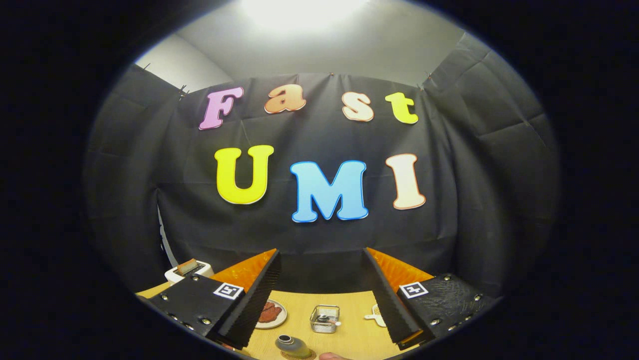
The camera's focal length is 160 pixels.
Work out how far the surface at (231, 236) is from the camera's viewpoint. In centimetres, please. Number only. 63.6
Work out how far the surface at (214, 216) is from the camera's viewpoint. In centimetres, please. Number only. 64.7
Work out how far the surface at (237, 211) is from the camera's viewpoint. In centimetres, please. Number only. 65.4
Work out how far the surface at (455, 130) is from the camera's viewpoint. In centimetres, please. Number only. 60.9
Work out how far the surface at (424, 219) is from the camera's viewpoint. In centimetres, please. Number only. 64.8
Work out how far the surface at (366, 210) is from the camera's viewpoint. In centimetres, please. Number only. 66.3
